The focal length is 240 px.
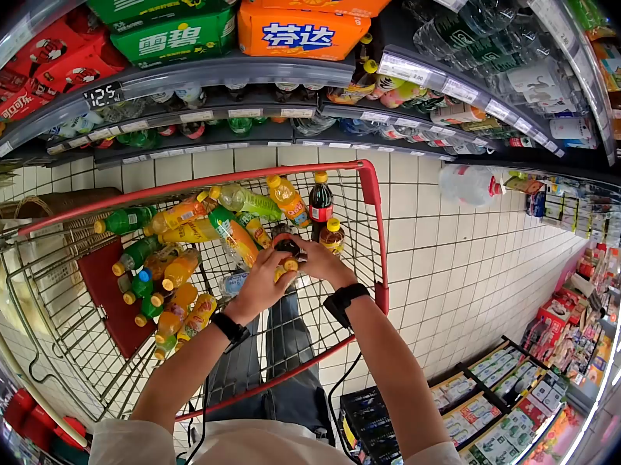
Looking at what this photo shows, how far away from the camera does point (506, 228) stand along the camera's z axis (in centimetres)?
173.7

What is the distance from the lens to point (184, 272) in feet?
1.73

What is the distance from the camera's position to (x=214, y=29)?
0.22 metres

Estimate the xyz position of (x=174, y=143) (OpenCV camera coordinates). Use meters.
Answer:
(-0.593, -0.389, 0.872)

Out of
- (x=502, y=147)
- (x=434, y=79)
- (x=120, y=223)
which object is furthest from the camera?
(x=502, y=147)

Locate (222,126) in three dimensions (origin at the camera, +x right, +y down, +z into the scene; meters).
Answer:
(-0.334, -0.409, 0.813)

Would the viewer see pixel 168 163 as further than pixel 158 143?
Yes

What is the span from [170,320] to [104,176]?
93.9 centimetres

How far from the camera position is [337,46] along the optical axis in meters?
0.29

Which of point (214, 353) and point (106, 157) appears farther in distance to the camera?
point (106, 157)

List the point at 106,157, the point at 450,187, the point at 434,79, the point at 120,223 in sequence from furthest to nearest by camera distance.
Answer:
the point at 450,187, the point at 106,157, the point at 120,223, the point at 434,79

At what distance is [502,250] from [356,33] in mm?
2377

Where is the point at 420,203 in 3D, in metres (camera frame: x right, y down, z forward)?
(0.681, -0.180, 1.366)

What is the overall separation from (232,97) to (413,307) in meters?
1.66

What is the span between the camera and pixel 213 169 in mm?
1043

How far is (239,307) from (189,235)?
1.014 feet

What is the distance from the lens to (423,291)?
1.54m

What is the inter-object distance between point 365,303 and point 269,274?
178 mm

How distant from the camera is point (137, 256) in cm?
47.2

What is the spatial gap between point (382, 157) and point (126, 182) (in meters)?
1.34

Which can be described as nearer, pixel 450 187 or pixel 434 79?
pixel 434 79

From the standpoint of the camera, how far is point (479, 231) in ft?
5.24

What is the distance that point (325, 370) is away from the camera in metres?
1.62
